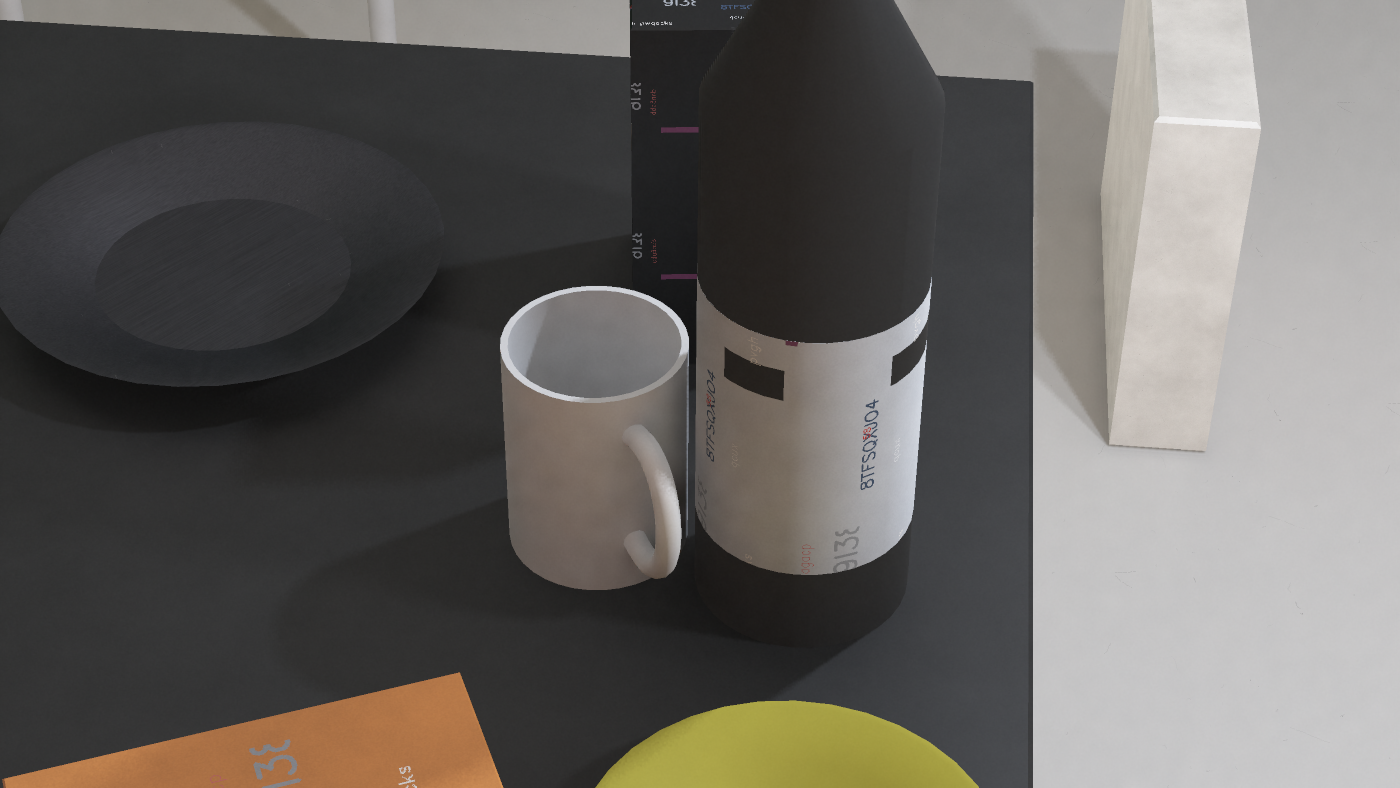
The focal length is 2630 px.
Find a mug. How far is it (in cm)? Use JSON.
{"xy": [596, 450], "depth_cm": 102.9}
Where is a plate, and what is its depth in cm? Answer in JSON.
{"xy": [218, 254], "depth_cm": 124.6}
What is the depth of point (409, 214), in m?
1.252
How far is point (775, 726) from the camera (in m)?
0.997
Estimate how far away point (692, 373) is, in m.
1.186
